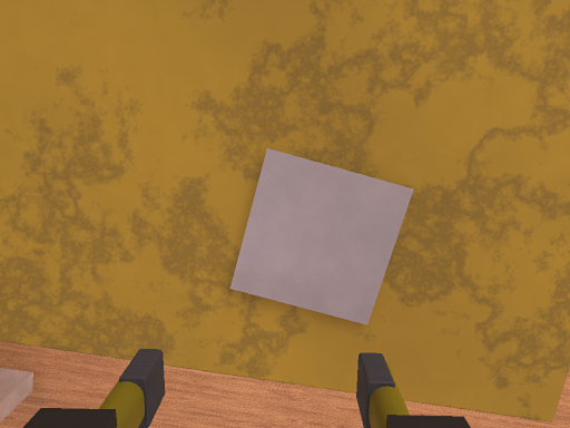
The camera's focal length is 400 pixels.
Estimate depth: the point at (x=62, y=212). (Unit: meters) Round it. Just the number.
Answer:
0.25
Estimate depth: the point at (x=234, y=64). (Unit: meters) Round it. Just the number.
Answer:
0.23
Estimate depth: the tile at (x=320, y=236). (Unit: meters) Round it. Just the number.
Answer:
0.25
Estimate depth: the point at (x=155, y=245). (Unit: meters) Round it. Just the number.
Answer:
0.26
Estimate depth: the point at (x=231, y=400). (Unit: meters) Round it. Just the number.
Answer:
1.10
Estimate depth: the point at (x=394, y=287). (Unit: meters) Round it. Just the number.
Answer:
0.26
